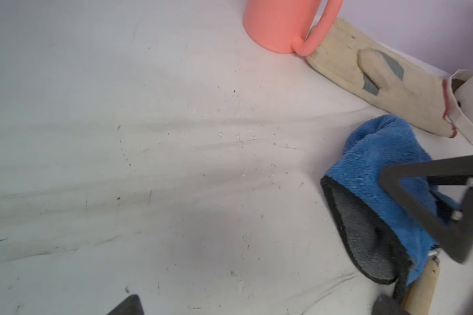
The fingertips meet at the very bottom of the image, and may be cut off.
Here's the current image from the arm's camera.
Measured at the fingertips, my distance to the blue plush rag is 0.190 m.
